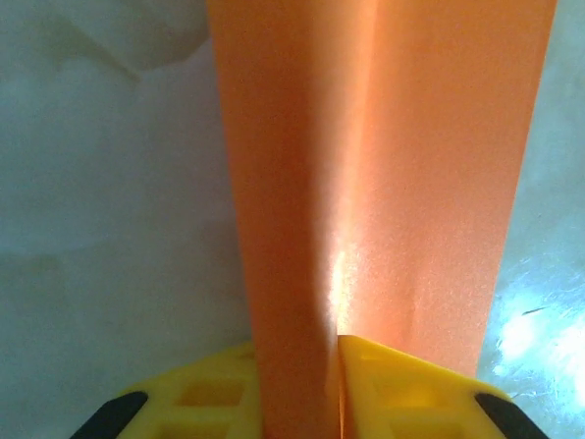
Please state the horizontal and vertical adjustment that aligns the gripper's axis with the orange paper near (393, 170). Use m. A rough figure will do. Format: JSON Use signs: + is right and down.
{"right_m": 0.02, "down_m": -0.04}
